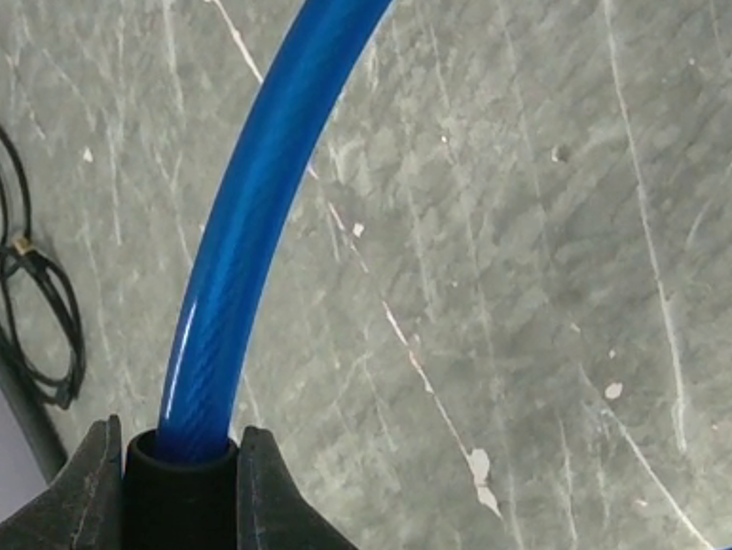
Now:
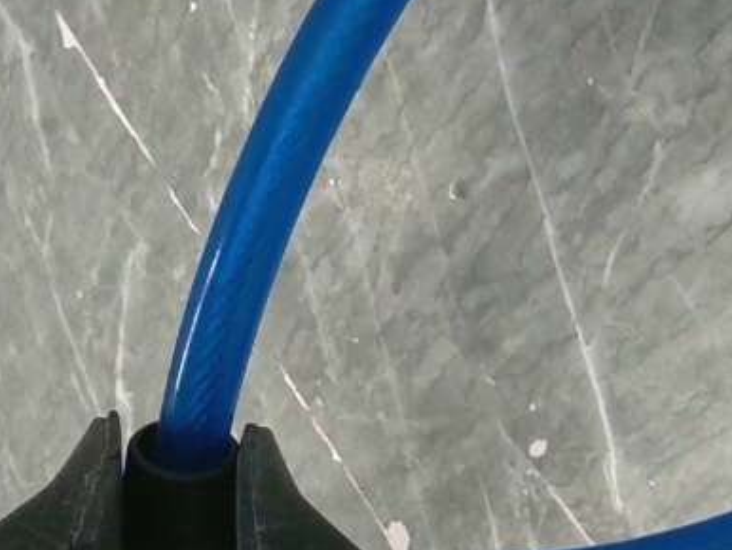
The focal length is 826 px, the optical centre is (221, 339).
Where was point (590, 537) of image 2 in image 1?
[653, 475]
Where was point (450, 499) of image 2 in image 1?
[529, 432]
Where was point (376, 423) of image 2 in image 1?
[467, 360]
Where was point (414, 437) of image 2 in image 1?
[501, 374]
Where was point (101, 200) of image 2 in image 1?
[228, 143]
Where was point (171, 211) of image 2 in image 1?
hidden
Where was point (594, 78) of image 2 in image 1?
[695, 59]
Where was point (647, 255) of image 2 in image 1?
[729, 222]
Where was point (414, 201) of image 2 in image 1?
[519, 162]
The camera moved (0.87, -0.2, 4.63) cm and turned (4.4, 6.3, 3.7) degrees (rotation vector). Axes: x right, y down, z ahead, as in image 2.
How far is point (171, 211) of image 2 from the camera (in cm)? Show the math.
In image 1: hidden, so can't triangulate
Estimated depth: about 39.0 cm
